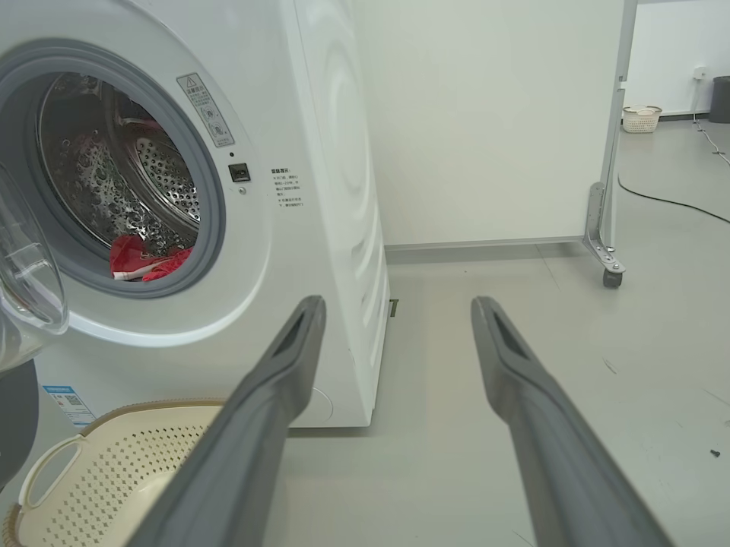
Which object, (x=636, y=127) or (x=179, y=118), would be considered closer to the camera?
(x=179, y=118)

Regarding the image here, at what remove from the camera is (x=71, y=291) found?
58.5 cm

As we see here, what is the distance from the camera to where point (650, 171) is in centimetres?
164.5

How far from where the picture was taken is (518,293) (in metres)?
0.983

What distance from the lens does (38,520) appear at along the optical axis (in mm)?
445

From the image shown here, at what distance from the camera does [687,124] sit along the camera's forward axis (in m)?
2.351

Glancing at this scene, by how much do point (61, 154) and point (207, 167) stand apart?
0.325 meters

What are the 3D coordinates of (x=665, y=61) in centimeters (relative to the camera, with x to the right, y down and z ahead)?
(185.0, -131.0, 225.4)

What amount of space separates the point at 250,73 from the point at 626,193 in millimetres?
1600

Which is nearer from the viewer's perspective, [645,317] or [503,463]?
[503,463]

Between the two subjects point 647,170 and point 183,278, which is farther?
point 647,170

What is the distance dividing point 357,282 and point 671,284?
33.72 inches

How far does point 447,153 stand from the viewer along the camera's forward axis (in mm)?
984

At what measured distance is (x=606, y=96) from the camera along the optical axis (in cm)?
86.6

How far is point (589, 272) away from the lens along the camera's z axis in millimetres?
1026

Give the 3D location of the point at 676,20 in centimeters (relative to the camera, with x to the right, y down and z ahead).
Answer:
(183.1, -150.0, 214.5)

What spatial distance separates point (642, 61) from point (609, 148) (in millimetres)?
2024
